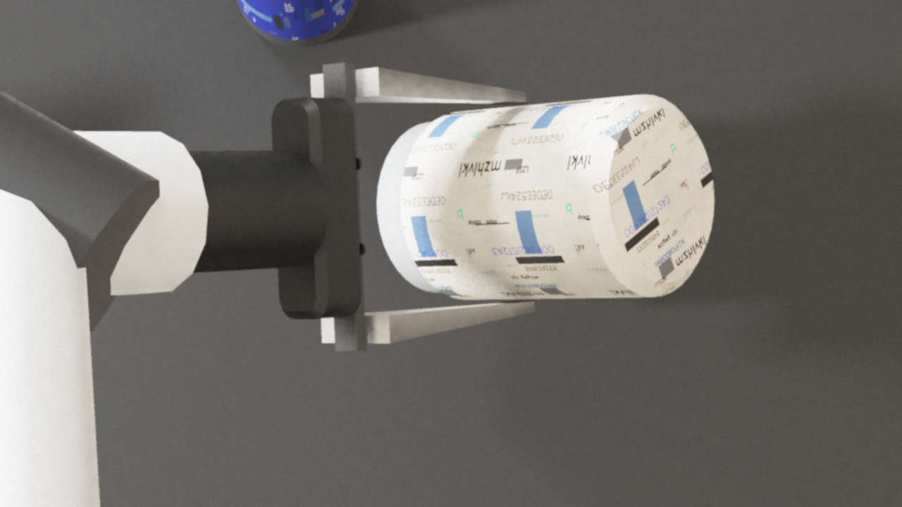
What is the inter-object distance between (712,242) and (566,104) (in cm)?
18.0

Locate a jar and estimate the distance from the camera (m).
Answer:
(549, 201), 0.895 m

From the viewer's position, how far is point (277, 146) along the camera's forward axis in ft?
2.774

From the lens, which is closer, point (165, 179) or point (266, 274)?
point (165, 179)

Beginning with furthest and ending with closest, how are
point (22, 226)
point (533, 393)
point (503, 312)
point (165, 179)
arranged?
1. point (533, 393)
2. point (503, 312)
3. point (165, 179)
4. point (22, 226)

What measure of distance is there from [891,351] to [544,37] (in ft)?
0.771

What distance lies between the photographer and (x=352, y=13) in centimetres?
109.0

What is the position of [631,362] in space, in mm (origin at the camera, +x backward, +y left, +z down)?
(-1064, -90, 54)

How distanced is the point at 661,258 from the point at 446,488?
20.6cm

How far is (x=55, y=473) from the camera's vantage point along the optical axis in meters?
0.602

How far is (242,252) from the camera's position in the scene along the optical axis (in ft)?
2.621

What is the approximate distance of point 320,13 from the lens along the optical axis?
1.041 m

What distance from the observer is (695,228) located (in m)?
0.925

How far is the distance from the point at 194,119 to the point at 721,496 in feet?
1.063

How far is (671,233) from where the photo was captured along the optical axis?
91.2 centimetres

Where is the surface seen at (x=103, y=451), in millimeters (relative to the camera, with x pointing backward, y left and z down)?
(-1054, 171, 97)

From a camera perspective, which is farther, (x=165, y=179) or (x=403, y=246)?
(x=403, y=246)

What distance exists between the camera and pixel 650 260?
2.956 ft
